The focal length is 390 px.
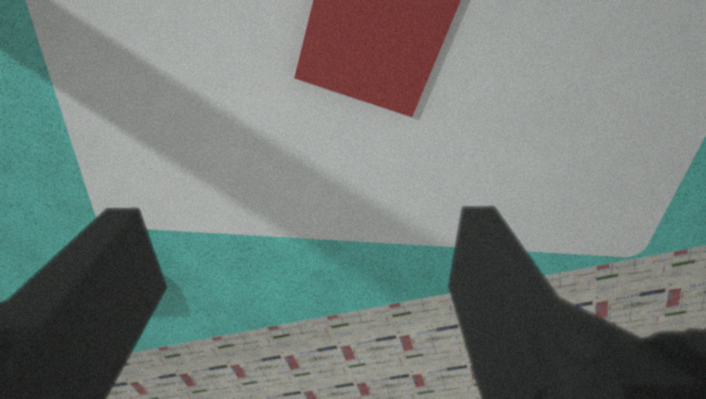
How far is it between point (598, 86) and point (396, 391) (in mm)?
1907

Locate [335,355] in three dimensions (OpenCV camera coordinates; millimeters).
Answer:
(-82, 715, 1809)

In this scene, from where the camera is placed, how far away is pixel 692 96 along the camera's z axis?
0.323 meters

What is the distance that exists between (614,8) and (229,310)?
46.4 centimetres

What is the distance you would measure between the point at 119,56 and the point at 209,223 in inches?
6.57

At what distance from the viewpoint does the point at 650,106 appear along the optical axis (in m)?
0.328

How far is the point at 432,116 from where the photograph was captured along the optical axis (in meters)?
0.338

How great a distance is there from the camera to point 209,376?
190.8 centimetres

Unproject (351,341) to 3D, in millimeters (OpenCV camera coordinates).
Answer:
(-6, 632, 1759)

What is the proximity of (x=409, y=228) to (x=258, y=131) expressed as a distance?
0.172m

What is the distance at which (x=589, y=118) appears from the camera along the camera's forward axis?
335 mm

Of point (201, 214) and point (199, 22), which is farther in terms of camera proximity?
point (201, 214)

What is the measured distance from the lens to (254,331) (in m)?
1.743

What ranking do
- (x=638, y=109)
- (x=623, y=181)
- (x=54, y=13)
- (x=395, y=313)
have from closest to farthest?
1. (x=54, y=13)
2. (x=638, y=109)
3. (x=623, y=181)
4. (x=395, y=313)

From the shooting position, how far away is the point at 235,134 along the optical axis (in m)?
0.350

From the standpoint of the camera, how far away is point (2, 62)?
1.066 ft

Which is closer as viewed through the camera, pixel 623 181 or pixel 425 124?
pixel 425 124
